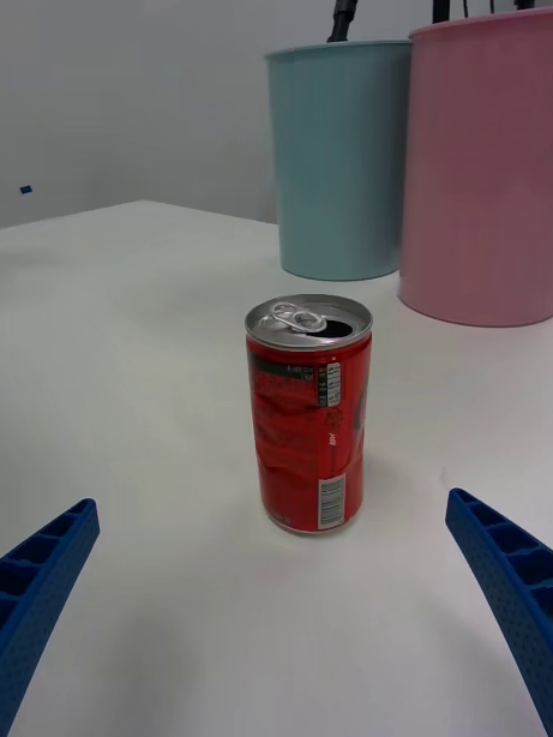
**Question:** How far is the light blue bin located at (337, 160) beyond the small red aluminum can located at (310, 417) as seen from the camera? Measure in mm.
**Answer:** 279

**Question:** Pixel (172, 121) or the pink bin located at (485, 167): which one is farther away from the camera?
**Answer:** pixel (172, 121)

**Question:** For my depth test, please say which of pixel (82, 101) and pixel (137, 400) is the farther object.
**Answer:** pixel (82, 101)

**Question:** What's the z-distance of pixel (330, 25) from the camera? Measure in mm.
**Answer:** 1915

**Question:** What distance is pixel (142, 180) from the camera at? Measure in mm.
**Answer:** 1566

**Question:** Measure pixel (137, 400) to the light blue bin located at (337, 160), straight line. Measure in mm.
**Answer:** 306

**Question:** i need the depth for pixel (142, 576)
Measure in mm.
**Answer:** 208

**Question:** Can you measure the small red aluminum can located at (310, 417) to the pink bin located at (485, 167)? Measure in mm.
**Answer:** 274

